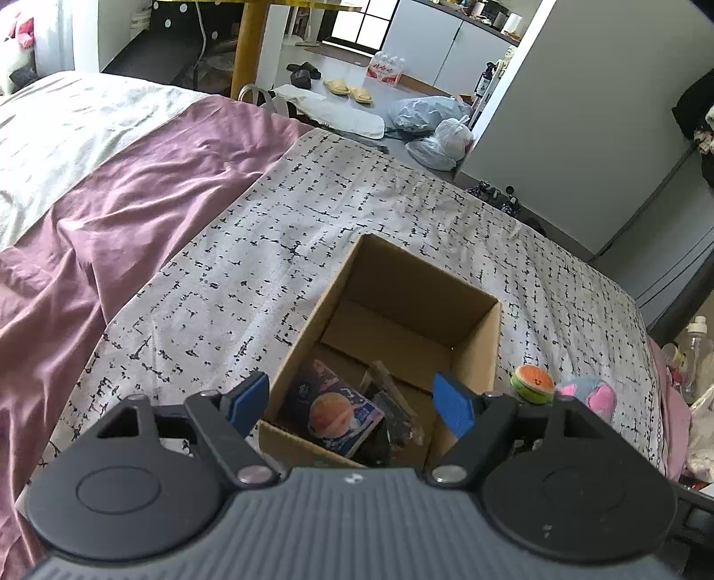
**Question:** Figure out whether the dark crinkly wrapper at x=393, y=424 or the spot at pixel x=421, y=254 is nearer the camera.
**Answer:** The dark crinkly wrapper at x=393, y=424

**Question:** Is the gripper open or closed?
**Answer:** It is open.

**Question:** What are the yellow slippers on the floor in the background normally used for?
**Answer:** They are normally worn on the feet for walking around indoors.

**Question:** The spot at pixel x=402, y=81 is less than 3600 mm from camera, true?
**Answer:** Yes

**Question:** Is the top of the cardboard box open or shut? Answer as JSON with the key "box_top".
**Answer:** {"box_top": "open"}

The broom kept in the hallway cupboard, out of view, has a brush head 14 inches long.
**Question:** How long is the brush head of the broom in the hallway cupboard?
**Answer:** The broom's brush head is 14 inches long.

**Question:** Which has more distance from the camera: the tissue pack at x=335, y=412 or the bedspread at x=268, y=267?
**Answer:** The bedspread

